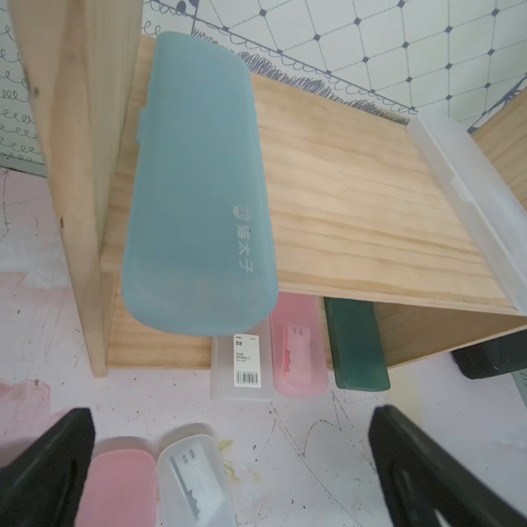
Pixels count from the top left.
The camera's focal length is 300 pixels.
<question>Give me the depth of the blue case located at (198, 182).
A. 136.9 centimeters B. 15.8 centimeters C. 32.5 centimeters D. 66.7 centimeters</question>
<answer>B. 15.8 centimeters</answer>
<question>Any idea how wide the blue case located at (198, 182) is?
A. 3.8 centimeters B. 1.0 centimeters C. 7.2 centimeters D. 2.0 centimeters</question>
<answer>C. 7.2 centimeters</answer>
